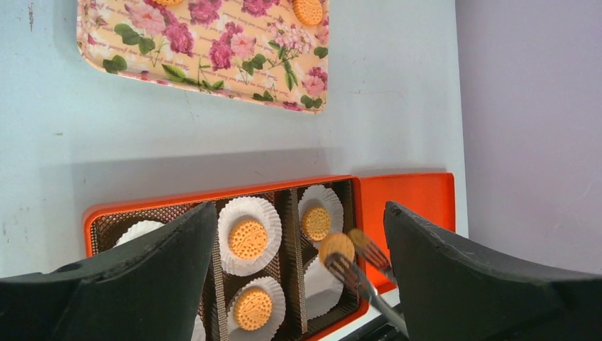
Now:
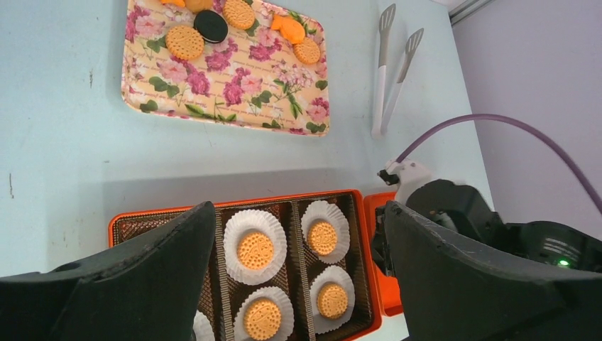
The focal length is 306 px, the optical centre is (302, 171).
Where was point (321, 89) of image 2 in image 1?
[321, 57]
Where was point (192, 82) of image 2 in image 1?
[172, 35]
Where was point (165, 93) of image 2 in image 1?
[136, 48]
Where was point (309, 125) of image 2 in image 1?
[304, 99]
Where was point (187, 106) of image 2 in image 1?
[164, 67]
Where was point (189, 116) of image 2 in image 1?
[167, 80]
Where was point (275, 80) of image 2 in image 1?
[270, 42]
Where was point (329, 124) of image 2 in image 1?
[326, 100]
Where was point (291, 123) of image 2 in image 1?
[285, 96]
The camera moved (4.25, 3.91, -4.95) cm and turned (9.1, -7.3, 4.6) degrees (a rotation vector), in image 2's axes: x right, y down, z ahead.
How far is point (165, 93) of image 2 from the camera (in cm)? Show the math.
Same point in image 1: (136, 48)
Lens distortion: small
Without the rotation = (136, 48) rotated by (-9.1, 7.3, -4.6) degrees = (183, 117)
Disparity in y = 117 - 93 = 24 px
Pixels from centre = 117 - 171 = -54 px
Depth = (focal length * move down - pixels from centre * move ahead) / disparity = (306 * 3.91 - (-54) * (-4.95)) / 24 = (1196.46 - 267.3) / 24 = 929.16 / 24 = 38.7 cm
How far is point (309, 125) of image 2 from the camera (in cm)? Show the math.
Same point in image 1: (304, 99)
Lens distortion: small
Without the rotation = (304, 99) rotated by (-9.1, 7.3, -4.6) degrees = (339, 147)
Disparity in x = 339 - 309 = 30 px
Pixels from centre = 339 - 302 = 37 px
Depth = (focal length * move right - pixels from centre * move ahead) / disparity = (306 * 4.25 - 37 * (-4.95)) / 30 = (1300.5 - (-183.15)) / 30 = 1483.65 / 30 = 49.5 cm
